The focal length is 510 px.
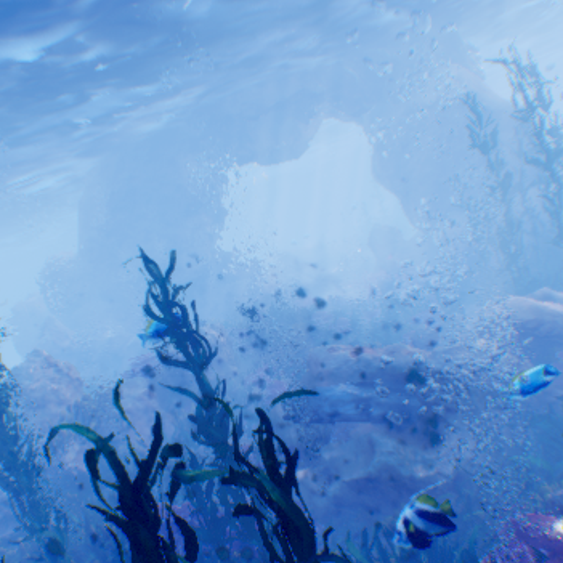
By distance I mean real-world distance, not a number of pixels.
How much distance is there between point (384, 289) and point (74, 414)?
20.1m

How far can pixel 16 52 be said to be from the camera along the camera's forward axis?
46.6 feet

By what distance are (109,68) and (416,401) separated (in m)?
14.7

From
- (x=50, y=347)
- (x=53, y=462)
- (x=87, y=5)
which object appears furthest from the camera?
(x=50, y=347)

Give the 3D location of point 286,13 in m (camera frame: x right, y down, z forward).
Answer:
(0.02, -9.38, 19.13)

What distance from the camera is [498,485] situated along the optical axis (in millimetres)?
9733

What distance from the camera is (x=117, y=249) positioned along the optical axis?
31595mm

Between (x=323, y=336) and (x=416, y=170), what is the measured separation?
1241 centimetres

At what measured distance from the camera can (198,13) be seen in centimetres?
1635

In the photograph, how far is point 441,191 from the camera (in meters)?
29.2

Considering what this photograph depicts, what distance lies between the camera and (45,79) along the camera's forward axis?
16.6 meters

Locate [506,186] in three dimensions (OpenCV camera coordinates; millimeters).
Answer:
(7493, -3118, 18694)

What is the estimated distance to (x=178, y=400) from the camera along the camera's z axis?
16724 mm

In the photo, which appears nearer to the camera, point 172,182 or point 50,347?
point 50,347

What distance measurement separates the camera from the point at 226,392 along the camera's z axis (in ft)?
56.9

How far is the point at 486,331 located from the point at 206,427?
32.7ft

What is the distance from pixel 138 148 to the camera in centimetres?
2961

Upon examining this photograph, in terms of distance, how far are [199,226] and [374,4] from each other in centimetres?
1467

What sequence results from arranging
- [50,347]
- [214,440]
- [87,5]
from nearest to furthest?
[214,440]
[87,5]
[50,347]

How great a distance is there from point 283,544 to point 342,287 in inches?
1466

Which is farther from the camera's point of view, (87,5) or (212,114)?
(212,114)

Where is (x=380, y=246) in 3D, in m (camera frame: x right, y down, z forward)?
(6.22, -2.14, 34.48)

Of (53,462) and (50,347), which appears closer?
(53,462)
